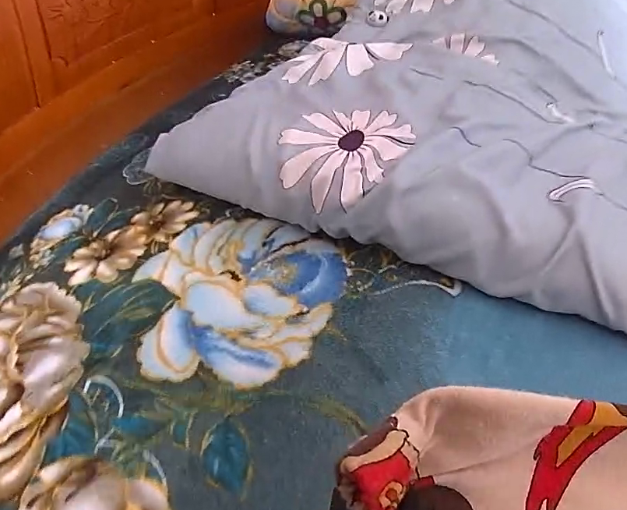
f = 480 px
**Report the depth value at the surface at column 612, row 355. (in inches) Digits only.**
13

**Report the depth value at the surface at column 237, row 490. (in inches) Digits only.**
11

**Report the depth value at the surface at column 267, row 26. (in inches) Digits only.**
38

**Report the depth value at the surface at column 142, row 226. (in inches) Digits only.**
20

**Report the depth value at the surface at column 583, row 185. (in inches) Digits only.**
16

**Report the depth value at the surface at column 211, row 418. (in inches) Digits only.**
13

